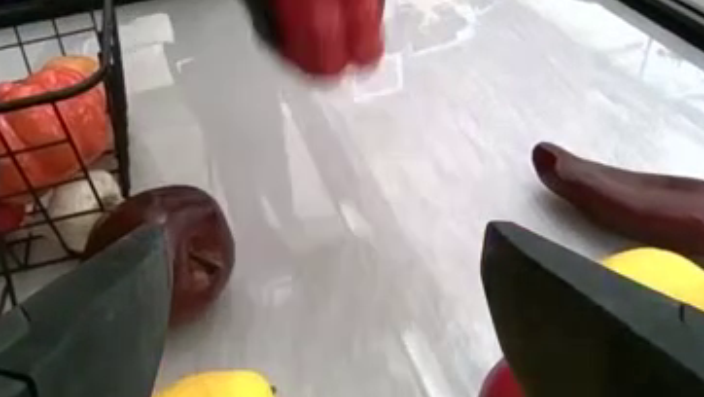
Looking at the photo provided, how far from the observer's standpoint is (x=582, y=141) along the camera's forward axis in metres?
0.43

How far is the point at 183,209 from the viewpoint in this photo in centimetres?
30.8

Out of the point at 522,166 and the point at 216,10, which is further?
the point at 216,10

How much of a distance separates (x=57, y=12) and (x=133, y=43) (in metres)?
0.13

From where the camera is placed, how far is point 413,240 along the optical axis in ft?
1.22

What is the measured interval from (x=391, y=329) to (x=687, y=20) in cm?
38.1

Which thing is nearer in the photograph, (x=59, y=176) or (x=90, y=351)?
(x=90, y=351)

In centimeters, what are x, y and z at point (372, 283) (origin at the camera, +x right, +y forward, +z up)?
(0.9, 34.7, -4.5)

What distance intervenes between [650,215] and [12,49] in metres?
0.58

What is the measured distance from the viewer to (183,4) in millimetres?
657

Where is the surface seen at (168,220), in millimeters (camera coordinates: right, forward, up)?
(-89, 299, -11)

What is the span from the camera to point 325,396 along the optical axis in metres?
0.30

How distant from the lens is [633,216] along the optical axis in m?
0.34

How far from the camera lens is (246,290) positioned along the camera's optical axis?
34.5 centimetres

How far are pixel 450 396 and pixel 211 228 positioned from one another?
0.13m

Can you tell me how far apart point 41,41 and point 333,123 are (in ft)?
1.16

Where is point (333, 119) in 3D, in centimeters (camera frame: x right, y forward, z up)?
(-1.5, 46.8, 5.8)

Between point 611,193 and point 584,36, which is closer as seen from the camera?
point 611,193

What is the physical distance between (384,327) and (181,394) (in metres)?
0.11

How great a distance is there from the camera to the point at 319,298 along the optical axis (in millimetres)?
340

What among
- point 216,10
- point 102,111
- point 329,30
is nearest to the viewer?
point 329,30

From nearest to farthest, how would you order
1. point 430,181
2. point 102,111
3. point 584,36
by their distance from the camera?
point 102,111
point 430,181
point 584,36

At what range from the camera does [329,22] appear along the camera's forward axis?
0.30 metres
